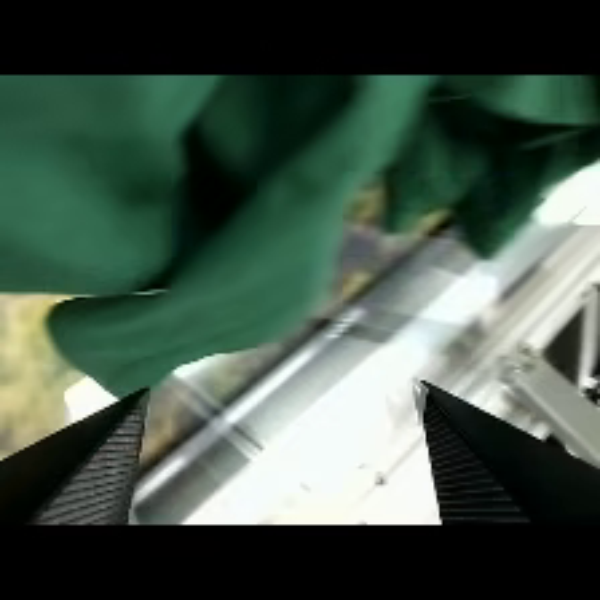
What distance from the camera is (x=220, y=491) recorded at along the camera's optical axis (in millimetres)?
334

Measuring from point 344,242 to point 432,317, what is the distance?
0.300 ft

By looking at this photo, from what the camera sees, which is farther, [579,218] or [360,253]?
[579,218]

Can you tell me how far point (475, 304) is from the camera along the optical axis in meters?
0.436

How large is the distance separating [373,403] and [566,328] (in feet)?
0.769

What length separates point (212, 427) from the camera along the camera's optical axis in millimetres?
341

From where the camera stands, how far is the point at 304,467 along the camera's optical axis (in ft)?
1.218

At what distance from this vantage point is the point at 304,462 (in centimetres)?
36.9

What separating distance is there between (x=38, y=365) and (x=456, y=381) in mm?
313

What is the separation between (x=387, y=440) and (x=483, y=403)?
91 millimetres

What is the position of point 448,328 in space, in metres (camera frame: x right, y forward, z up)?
(0.112, 0.425, -0.012)

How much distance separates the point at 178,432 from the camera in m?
0.327

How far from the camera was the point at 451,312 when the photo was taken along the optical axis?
421 mm

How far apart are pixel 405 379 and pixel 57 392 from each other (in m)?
0.230

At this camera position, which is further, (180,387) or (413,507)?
(413,507)

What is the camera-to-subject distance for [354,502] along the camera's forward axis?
415 mm

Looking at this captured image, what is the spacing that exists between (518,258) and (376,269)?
13.1cm

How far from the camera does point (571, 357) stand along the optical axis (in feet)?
1.875

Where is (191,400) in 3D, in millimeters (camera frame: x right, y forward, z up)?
(-44, 324, -46)

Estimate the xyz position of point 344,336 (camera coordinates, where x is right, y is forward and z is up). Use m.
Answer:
(0.038, 0.381, -0.015)

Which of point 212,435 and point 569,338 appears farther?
point 569,338
